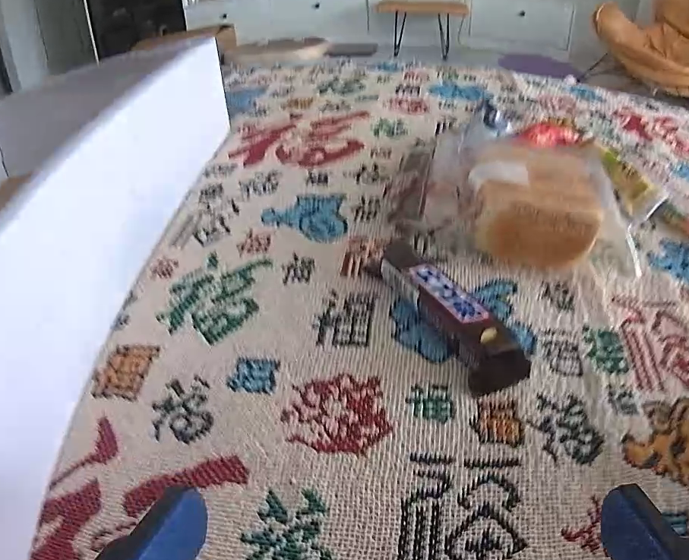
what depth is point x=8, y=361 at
Somewhere near 16.2 cm.
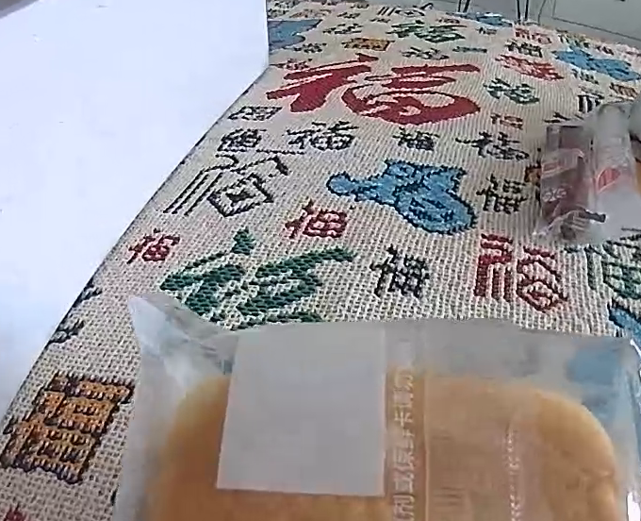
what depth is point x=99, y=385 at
Somewhere near 15.8 cm.
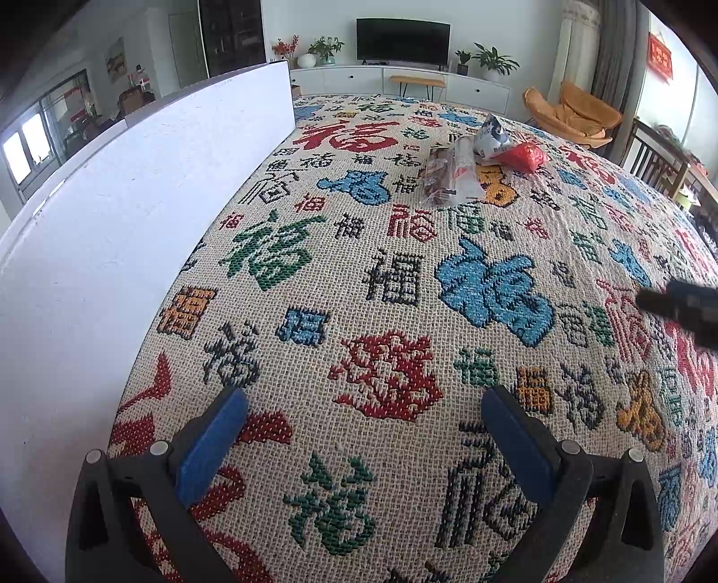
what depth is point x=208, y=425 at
Somewhere near 7.5 cm.
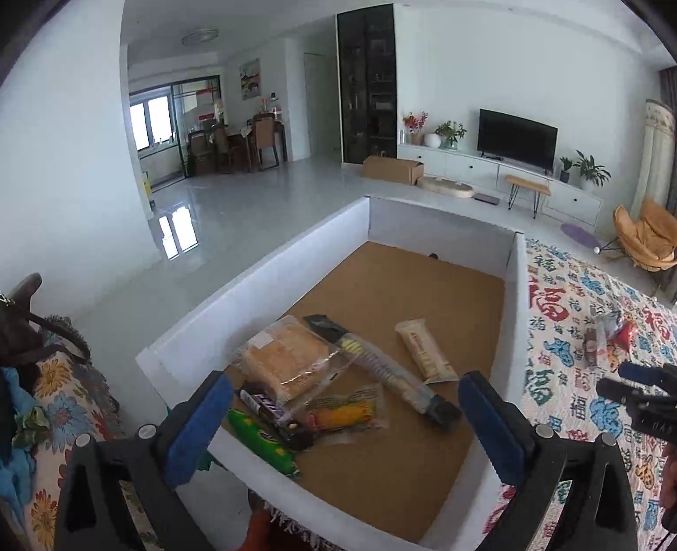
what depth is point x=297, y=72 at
Somewhere near 335.9 cm.
